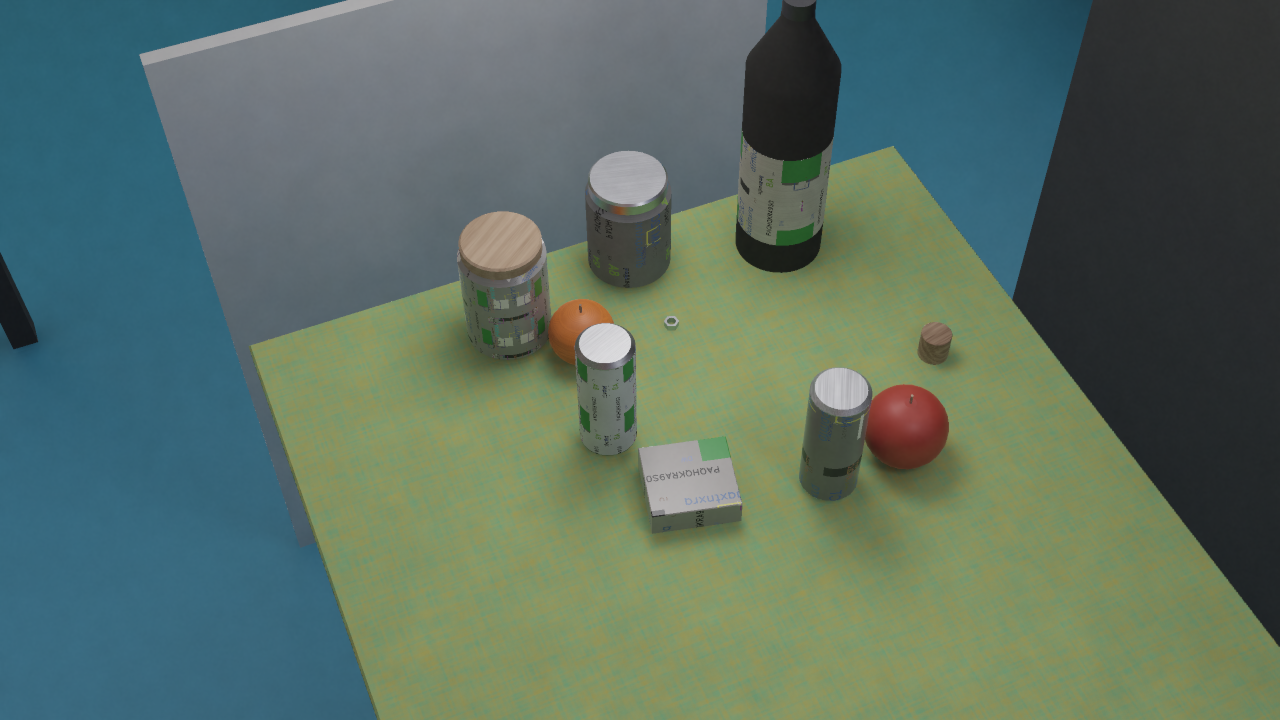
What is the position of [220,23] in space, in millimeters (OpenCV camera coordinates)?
(-850, -682, 3158)

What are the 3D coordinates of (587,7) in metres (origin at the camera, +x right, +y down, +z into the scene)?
(-0.061, -0.412, 1.820)

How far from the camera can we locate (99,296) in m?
2.691

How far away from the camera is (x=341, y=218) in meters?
1.907

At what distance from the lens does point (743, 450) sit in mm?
1440

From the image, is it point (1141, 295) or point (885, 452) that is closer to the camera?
point (885, 452)

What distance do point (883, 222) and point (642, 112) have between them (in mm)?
469

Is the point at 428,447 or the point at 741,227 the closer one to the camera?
the point at 428,447

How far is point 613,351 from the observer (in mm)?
1343

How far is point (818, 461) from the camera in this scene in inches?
53.52

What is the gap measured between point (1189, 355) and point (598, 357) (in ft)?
2.426

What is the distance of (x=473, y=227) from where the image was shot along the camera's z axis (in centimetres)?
144.3

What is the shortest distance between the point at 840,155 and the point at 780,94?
5.008 ft

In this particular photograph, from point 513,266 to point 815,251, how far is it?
0.341 metres

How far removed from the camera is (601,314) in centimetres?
147.5

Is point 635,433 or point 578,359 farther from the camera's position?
point 635,433

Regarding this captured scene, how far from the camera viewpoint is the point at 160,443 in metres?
2.491
